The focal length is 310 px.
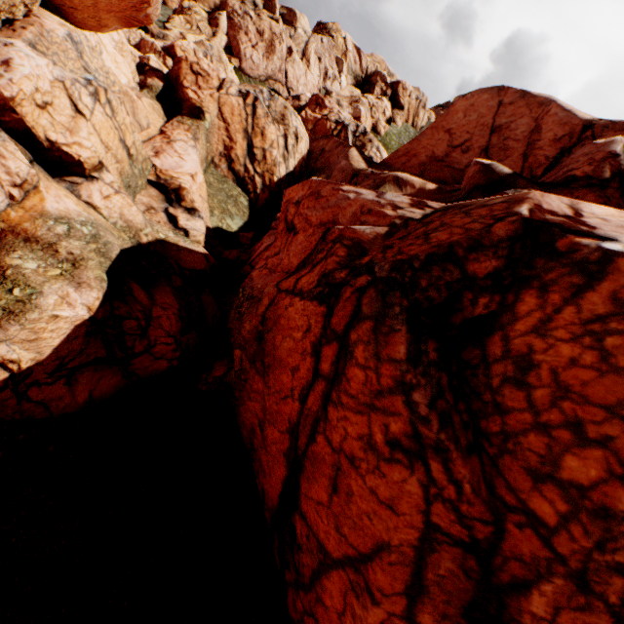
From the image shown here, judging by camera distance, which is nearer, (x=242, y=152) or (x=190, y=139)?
(x=190, y=139)

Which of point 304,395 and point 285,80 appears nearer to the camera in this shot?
point 304,395

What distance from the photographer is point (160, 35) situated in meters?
28.3

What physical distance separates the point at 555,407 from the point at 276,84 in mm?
42245

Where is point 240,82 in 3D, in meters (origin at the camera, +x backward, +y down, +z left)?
(-32.88, -24.19, 7.55)

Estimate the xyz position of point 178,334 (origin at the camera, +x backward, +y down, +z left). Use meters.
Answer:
(-12.41, 0.91, 5.29)

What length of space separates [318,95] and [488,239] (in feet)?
116

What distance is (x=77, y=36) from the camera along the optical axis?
1251 centimetres

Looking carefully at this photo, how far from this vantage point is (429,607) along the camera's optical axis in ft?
19.8

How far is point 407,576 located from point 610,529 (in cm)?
355

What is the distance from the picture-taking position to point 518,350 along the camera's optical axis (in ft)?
20.1

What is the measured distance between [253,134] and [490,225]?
75.9ft

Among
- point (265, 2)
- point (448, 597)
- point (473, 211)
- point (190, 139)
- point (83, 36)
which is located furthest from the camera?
point (265, 2)

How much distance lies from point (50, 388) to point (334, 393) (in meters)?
8.81

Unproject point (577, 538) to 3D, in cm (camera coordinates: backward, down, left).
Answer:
(-472, 343, -402)

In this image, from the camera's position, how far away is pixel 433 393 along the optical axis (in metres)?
6.54

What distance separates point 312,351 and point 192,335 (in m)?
6.52

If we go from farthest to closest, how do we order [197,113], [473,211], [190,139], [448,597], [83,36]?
[197,113], [190,139], [83,36], [473,211], [448,597]

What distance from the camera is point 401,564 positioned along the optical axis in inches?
241

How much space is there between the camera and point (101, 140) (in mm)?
12789

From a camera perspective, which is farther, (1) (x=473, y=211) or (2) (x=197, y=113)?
(2) (x=197, y=113)

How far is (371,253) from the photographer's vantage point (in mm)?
8844

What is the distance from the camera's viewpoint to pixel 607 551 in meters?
4.61
